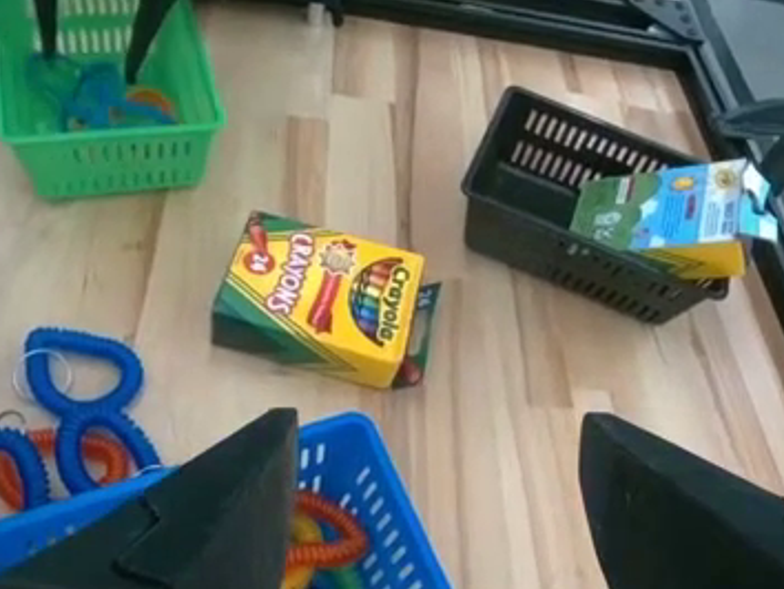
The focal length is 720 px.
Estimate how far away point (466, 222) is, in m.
0.42
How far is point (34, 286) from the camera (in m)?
0.36
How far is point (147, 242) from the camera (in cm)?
39.6
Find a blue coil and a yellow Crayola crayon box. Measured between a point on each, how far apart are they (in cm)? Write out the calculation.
Blue coil: pixel (49, 339), depth ≈ 33.9 cm
Yellow Crayola crayon box: pixel (326, 302), depth ≈ 36.2 cm
Difference in the image plane ≈ 13.0 cm
Depth difference = 36.2 - 33.9 = 2.3 cm
Distance = √(difference in the image plane² + depth difference²) = √(13.0² + 2.3²) = 13.2 cm
